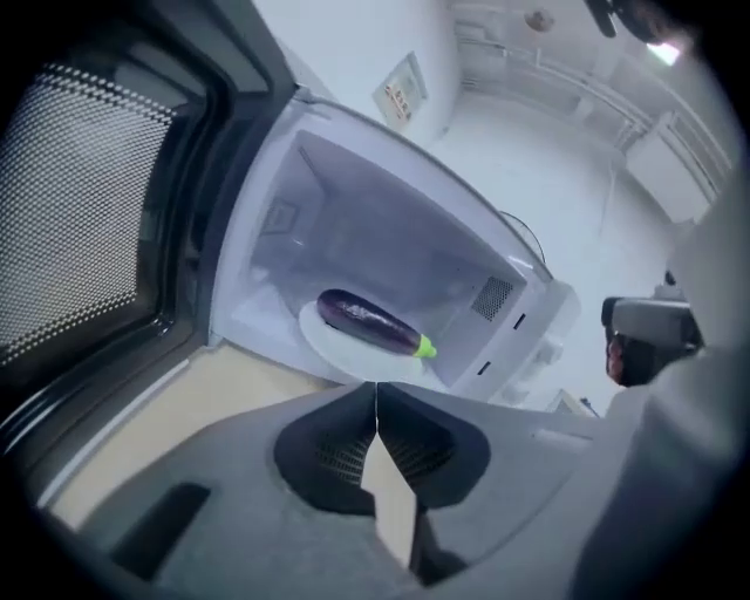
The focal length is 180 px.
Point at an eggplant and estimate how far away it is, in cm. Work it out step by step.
Position in the image: (367, 321)
Endpoints: (368, 343), (383, 310)
Span in pixels = sqrt((383 - 368)**2 + (343 - 310)**2) = 36 px
Real span ~ 4.1 cm
Depth = focal length * real span / span in pixels = 180 * 4.1 / 36 = 20.5 cm
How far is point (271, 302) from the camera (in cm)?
20.1
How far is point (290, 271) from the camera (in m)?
0.299
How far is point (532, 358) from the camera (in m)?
0.179
